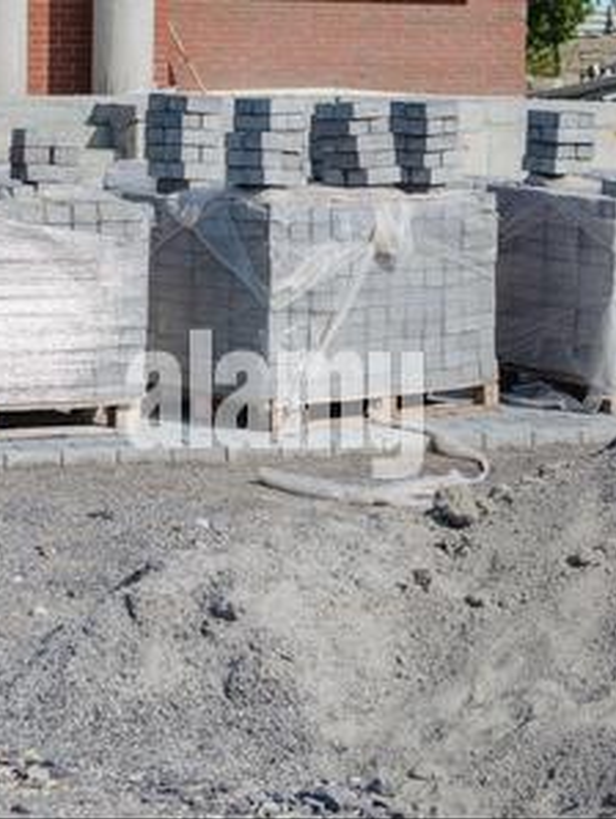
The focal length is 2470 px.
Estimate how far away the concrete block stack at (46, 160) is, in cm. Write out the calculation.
Edges: (9, 155), (83, 155)
True span ≈ 37.9 cm
Span in the image = 83 − 9 = 74 px
Distance from the camera = focal length × true span ÷ span in the image = 2470 × 37.9 ÷ 74 = 1265.0 cm
